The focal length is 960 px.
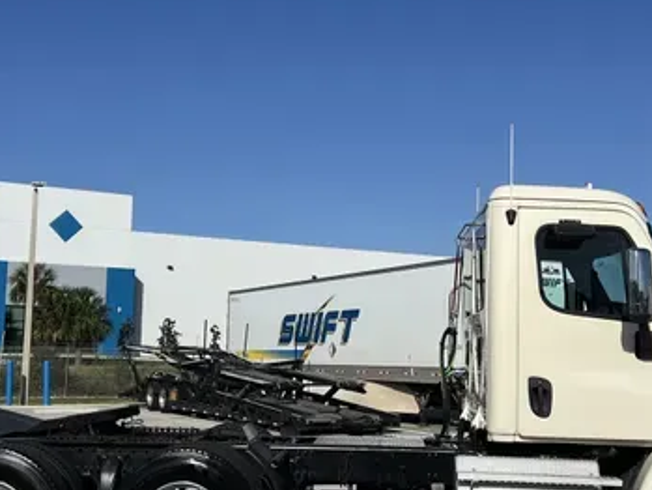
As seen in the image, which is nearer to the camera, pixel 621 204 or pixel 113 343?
pixel 621 204

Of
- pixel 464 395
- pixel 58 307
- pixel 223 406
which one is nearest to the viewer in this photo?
pixel 464 395

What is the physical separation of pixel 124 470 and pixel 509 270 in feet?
9.80

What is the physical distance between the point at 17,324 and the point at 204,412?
4744 cm

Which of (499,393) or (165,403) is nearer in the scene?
(499,393)

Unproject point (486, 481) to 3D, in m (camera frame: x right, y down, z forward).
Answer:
(1.06, 1.55, 6.17)

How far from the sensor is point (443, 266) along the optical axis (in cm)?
2243

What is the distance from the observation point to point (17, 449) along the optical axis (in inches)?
256

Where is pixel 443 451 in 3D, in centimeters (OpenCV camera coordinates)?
(84, 148, 677)

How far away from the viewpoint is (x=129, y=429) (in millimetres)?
7596

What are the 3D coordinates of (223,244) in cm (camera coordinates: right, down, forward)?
(-786, -2, 7434)

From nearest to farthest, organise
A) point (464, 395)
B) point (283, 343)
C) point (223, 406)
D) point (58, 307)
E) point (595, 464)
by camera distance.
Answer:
point (595, 464)
point (464, 395)
point (223, 406)
point (283, 343)
point (58, 307)

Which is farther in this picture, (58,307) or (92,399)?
(58,307)

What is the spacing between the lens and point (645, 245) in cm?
640

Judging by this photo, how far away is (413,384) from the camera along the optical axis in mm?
23360

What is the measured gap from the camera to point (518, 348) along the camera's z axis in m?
6.40

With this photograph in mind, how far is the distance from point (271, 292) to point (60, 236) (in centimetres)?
4207

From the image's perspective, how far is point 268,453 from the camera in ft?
21.7

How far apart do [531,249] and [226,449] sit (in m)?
2.48

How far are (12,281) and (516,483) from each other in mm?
63826

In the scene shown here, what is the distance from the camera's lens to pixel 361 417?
9223 mm

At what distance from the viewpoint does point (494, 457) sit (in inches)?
253

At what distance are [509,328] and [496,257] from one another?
0.50 metres
